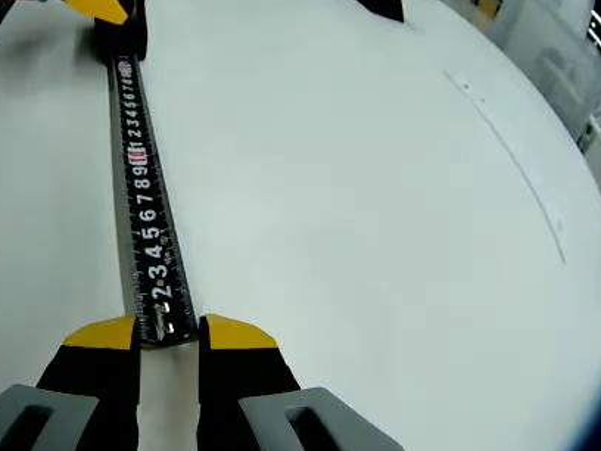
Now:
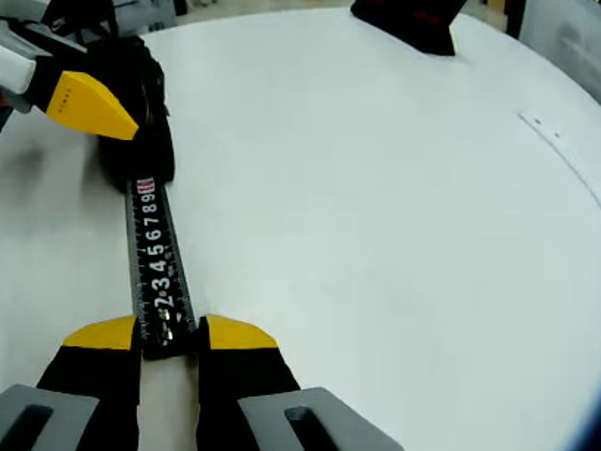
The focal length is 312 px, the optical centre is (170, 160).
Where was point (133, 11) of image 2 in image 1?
out of view
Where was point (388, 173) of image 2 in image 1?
[310, 80]
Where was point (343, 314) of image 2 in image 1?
[259, 154]
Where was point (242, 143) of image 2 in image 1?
[199, 45]
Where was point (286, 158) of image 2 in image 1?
[231, 58]
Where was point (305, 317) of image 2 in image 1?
[231, 150]
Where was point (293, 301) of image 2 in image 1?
[223, 140]
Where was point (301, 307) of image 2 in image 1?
[228, 144]
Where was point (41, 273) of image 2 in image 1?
[38, 117]
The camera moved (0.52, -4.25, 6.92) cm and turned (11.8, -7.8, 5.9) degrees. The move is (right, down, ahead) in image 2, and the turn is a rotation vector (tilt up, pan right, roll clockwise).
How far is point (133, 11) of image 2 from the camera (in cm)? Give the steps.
In image 1: out of view, so can't triangulate
Depth by eye ≈ 99.7 cm
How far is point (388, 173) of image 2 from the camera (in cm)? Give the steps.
In image 1: (310, 80)
Lens distortion: too large to triangulate
Depth by eye ≈ 17.3 cm
